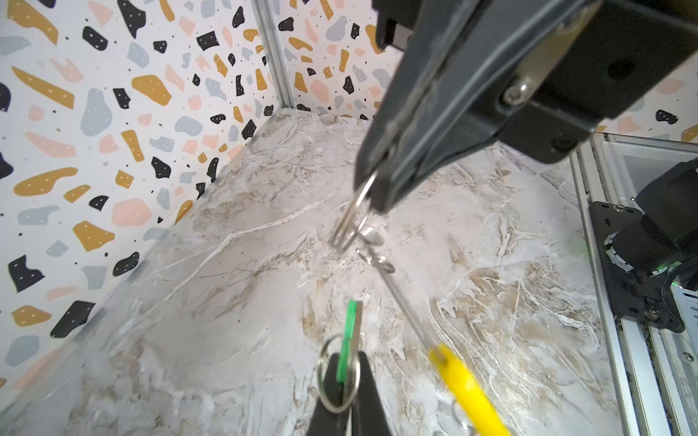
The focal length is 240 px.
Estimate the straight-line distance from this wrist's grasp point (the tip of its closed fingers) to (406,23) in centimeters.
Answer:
14.1

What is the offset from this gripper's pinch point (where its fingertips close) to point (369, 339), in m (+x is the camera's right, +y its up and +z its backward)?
(0.037, -0.092, -0.249)

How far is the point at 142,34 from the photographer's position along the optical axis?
395mm

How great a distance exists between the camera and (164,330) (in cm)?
37.4

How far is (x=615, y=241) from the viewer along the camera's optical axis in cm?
37.0

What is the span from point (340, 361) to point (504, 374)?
12.93 inches

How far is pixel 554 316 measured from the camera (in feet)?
1.12

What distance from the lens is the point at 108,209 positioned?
0.41 metres

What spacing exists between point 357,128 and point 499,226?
1.286 ft

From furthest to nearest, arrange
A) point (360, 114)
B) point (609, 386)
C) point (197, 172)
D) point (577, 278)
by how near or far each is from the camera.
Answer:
point (360, 114)
point (197, 172)
point (577, 278)
point (609, 386)

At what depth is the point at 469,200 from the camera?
46.9 centimetres

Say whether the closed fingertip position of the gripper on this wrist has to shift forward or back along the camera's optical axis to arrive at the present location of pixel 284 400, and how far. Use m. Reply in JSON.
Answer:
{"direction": "forward", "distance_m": 0.218}

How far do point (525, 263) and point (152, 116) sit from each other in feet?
2.22

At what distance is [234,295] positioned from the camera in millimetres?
397

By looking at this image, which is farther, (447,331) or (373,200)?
(447,331)

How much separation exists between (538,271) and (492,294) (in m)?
0.09

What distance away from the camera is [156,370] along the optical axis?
0.34 m

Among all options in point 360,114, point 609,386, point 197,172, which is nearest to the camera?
point 609,386

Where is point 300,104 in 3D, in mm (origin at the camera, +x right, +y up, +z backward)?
(-137, 368, -762)

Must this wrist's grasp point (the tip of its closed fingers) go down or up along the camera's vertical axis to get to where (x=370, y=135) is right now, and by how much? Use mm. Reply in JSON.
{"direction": "up", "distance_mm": 70}

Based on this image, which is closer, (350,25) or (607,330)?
(607,330)

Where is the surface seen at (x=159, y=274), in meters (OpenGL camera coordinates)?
(-0.325, -0.073, -0.430)

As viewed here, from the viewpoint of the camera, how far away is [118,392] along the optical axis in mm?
331

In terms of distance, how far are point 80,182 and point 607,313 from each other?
78.6cm

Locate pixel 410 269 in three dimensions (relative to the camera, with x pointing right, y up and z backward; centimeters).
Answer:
(10.8, -6.1, -39.8)

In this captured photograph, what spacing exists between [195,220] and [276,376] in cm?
33.8

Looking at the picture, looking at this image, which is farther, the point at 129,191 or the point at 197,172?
the point at 197,172
